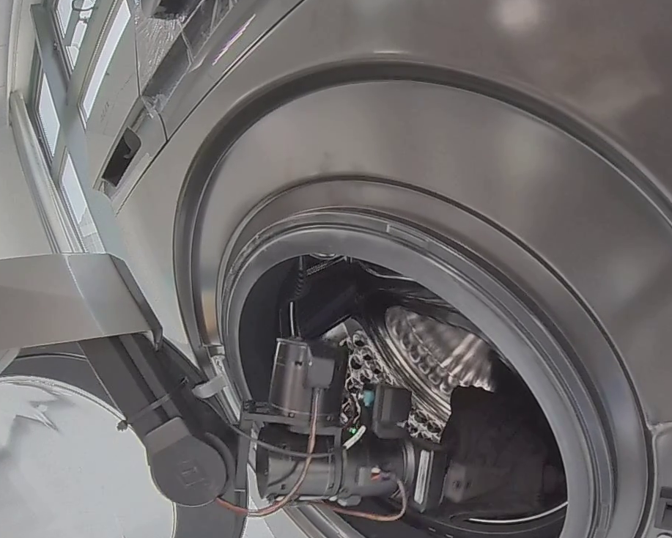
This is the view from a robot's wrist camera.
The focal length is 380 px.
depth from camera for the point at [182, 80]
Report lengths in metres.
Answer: 0.229 metres
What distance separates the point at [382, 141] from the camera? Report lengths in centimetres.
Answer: 16.4 centimetres
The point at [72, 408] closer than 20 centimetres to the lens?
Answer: no
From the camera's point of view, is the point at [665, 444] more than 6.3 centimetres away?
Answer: yes
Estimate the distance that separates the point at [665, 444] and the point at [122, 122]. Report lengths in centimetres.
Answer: 40.9 centimetres
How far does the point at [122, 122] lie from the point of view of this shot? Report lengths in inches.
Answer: 11.6 inches
